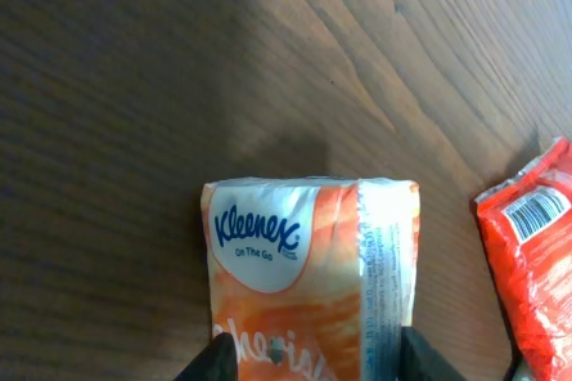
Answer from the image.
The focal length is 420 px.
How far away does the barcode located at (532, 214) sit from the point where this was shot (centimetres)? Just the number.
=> 23.1
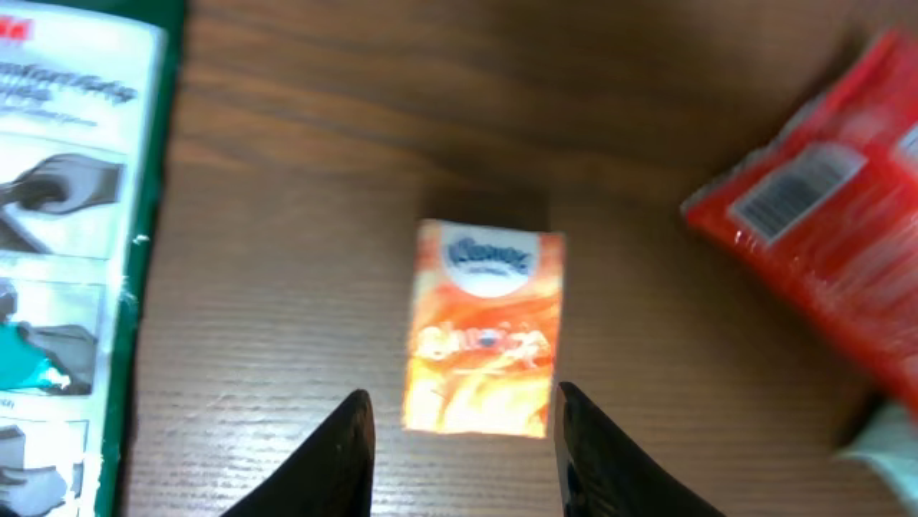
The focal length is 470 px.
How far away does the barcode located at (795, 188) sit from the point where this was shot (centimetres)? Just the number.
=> 18.2
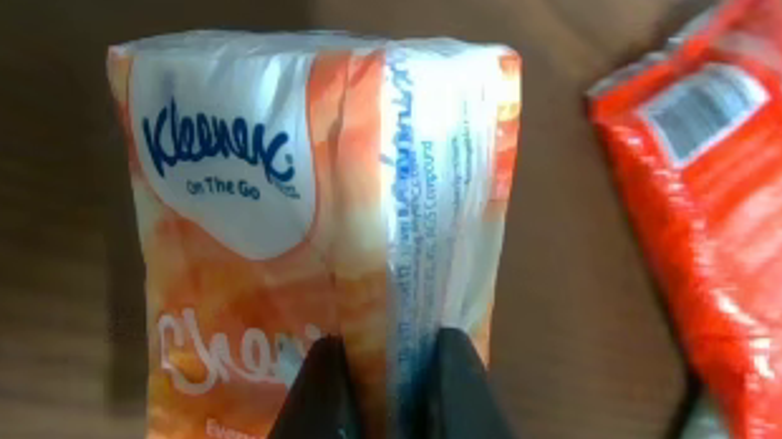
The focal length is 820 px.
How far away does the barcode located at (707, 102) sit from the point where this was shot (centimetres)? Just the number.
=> 25.4
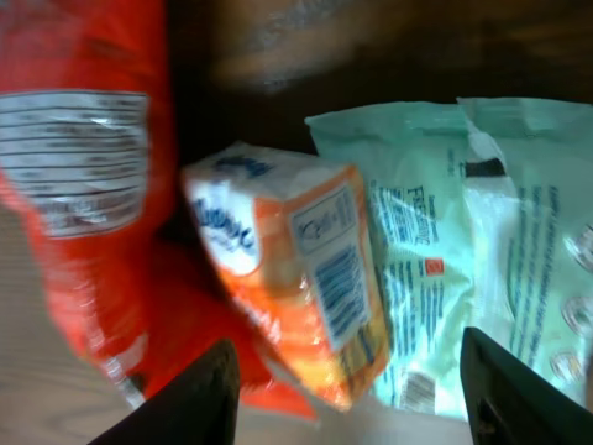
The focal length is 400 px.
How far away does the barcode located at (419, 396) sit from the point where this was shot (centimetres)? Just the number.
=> 14.1
